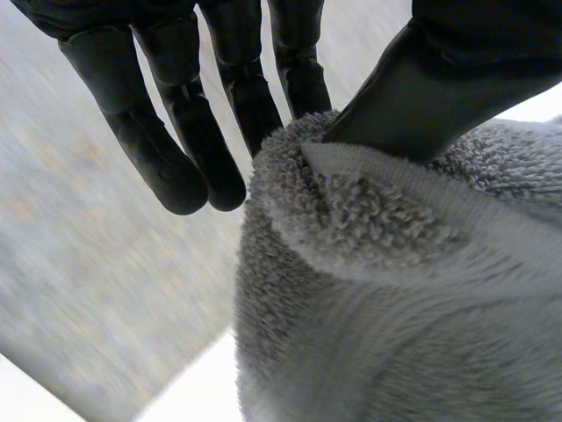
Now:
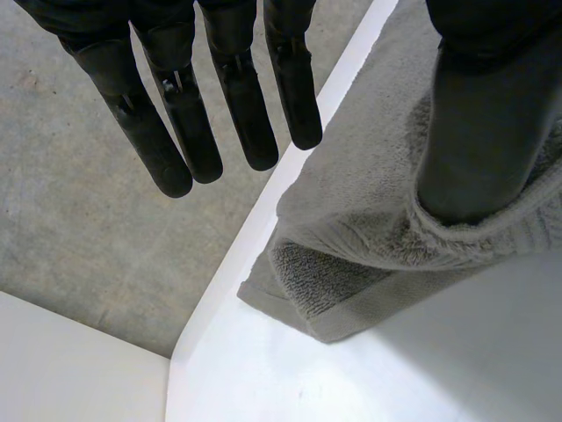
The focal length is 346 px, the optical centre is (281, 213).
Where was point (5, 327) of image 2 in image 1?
out of view
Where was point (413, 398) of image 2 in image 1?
out of view
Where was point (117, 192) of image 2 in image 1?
[128, 268]
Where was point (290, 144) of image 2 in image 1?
hidden
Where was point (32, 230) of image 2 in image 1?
[34, 282]
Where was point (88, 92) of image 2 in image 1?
[136, 173]
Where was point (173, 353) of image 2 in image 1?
out of view
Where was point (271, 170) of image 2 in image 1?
hidden
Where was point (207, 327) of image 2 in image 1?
out of view
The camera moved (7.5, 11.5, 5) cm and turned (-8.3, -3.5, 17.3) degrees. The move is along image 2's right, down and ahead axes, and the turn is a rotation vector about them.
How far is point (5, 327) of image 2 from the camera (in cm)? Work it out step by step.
In image 1: out of view, so can't triangulate
Estimated depth ≈ 47.1 cm
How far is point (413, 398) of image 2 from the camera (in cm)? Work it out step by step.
In image 1: out of view, so can't triangulate
Estimated depth ≈ 16.3 cm
